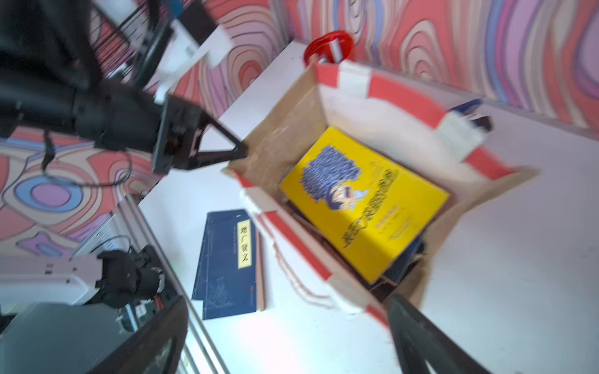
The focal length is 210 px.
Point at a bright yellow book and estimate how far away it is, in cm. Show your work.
Pixel: (366, 201)
Opposite edges: (307, 152), (411, 241)
Size in the image = √((411 - 307)² + (241 - 152)²) = 137 px
True size ≈ 20.7 cm
Distance from the camera = focal length × true size / size in the image = 210 × 20.7 / 137 = 31.7 cm
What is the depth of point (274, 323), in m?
0.39
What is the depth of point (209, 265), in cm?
46.0
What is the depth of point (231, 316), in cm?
42.0
